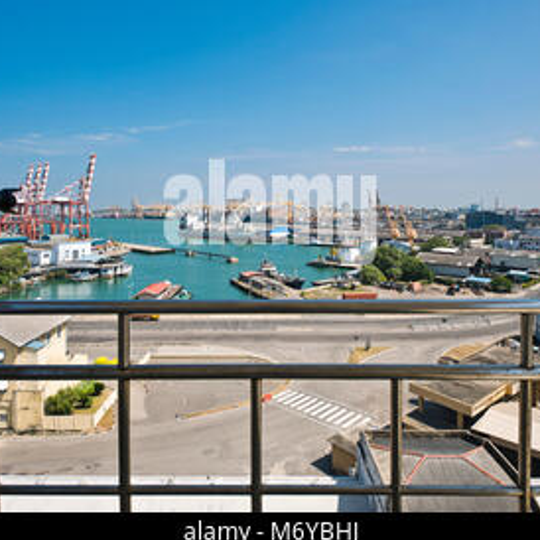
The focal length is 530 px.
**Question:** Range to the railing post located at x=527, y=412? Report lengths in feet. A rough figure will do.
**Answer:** 5 ft

